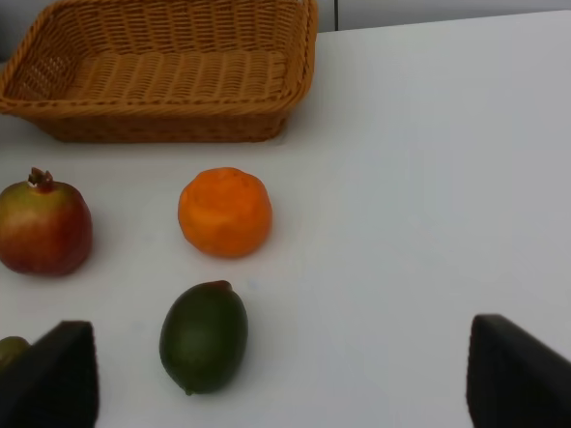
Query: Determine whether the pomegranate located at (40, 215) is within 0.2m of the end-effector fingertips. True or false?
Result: false
